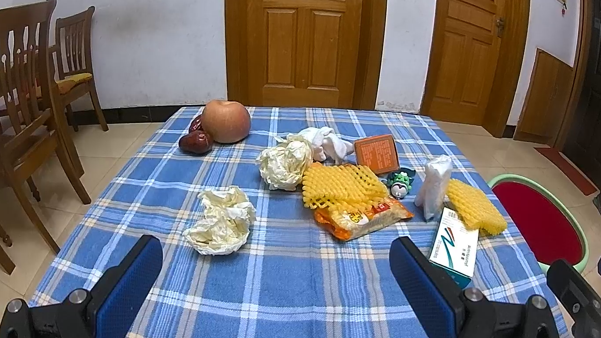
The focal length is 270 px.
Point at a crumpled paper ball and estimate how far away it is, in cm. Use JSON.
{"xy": [221, 220], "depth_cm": 23.0}
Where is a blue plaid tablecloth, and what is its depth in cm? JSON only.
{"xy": [281, 308], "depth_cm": 19.0}
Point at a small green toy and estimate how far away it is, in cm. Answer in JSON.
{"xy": [400, 182], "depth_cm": 30.6}
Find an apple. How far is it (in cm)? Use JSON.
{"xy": [226, 120], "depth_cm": 38.6}
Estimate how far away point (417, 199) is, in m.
0.288
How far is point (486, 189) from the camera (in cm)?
31.4
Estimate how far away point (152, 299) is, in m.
0.187
